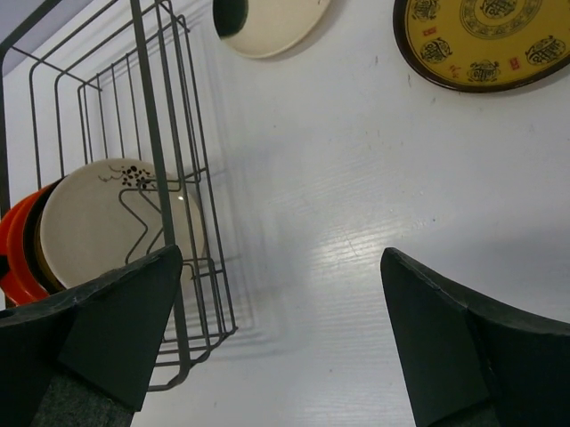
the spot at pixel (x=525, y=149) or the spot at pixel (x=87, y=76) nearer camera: spot at pixel (x=525, y=149)
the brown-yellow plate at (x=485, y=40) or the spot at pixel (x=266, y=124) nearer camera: brown-yellow plate at (x=485, y=40)
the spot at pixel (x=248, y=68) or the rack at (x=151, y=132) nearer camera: rack at (x=151, y=132)
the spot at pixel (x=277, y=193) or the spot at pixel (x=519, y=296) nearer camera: spot at pixel (x=519, y=296)
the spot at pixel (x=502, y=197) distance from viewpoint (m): 0.261
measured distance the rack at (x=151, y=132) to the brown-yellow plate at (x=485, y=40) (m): 0.276
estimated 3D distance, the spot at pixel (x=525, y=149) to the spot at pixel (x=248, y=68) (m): 0.276
